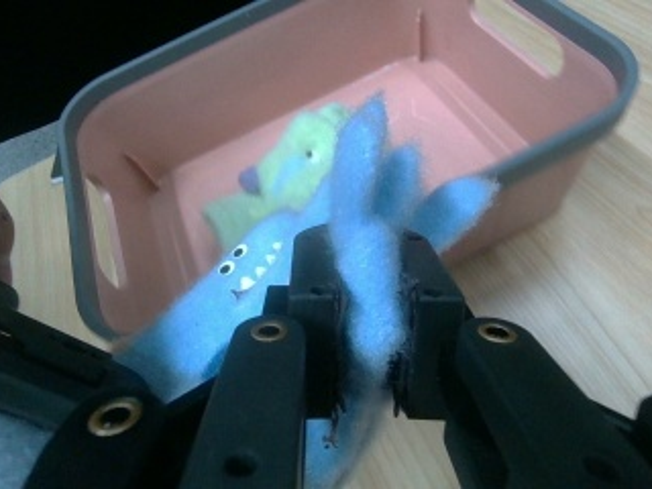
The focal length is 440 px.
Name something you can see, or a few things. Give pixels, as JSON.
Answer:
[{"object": "green glove", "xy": [290, 170]}]

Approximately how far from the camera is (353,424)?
8.3cm

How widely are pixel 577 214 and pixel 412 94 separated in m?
0.142

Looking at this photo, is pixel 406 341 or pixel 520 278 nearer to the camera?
pixel 406 341

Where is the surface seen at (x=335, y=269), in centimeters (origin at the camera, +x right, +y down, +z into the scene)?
(0.2, 0.5, 8.7)

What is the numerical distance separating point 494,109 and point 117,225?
0.835 feet

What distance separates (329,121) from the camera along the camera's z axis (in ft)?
0.886

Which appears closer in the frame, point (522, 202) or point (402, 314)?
point (402, 314)

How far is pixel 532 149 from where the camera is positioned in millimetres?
182

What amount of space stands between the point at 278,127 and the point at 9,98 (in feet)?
3.442

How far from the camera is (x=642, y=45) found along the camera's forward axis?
12.25 inches

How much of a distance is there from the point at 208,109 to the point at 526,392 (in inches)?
11.82

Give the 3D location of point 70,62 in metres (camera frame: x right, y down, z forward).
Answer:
(-0.581, -0.415, 0.982)

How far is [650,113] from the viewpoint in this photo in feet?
0.929

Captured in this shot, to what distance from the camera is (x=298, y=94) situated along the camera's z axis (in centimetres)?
33.4

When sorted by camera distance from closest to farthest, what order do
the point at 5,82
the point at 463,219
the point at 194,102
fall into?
the point at 463,219 < the point at 194,102 < the point at 5,82

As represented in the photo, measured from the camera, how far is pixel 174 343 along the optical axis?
0.412 feet

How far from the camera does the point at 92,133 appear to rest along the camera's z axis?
0.276m
